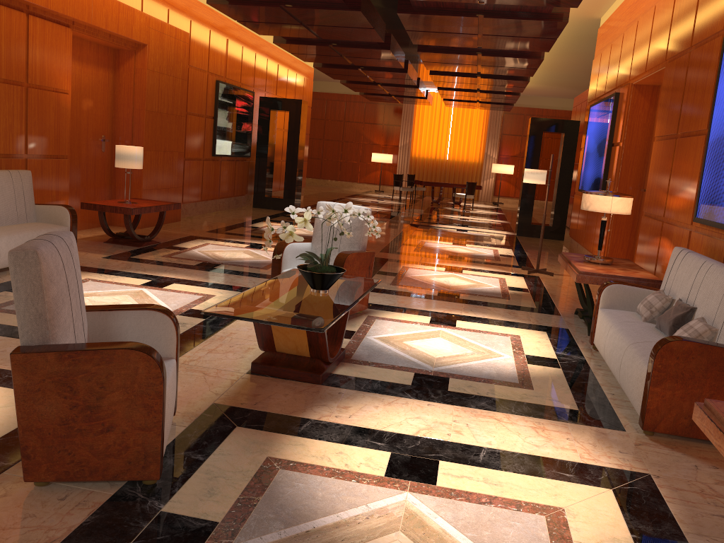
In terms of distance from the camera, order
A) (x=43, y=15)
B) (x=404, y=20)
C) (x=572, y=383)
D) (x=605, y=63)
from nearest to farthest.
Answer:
(x=572, y=383)
(x=43, y=15)
(x=404, y=20)
(x=605, y=63)

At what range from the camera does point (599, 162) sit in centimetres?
921

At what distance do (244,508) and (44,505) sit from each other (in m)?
0.76

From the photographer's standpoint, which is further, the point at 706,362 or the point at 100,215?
the point at 100,215

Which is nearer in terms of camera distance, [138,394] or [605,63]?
[138,394]

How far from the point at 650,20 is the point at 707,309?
4.80m

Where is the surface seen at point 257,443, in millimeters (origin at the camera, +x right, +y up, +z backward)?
(-511, -960, -3050)

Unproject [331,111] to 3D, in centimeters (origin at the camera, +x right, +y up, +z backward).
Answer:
(-122, 547, -2537)

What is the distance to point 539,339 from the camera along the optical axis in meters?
5.39

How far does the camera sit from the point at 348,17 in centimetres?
867

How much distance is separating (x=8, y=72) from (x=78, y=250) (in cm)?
210

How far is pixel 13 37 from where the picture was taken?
22.3 feet

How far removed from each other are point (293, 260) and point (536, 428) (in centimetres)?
281

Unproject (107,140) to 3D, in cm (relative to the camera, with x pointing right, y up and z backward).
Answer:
(-373, 156, -920)

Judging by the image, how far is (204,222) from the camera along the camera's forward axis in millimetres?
11040

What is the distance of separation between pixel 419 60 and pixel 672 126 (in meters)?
12.3

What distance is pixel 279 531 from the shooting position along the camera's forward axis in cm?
237

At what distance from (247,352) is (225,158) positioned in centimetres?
911

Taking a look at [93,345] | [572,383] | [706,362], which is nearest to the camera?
[93,345]

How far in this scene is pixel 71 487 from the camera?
2537 mm

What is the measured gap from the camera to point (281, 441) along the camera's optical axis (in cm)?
309

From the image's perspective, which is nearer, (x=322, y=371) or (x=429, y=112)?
(x=322, y=371)

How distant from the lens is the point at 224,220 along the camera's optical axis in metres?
11.6
